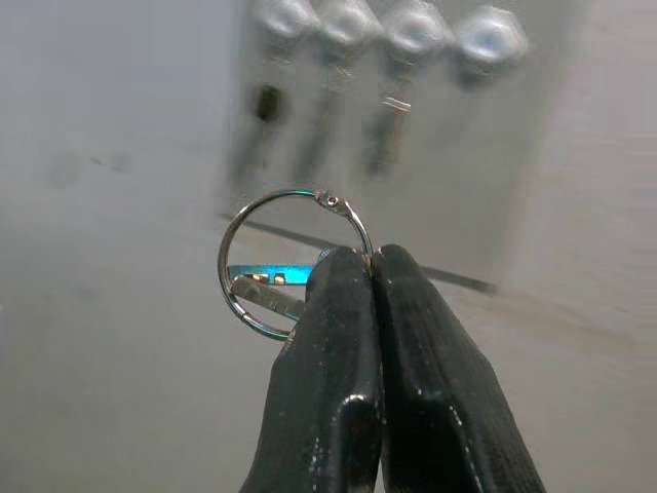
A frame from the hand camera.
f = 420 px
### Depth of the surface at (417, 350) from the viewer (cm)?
6.3

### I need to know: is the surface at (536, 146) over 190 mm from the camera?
Yes.

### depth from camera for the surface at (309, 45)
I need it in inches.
15.2

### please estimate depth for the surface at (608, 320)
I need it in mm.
369

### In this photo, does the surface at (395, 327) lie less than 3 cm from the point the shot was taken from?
No.

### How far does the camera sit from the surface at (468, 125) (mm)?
364

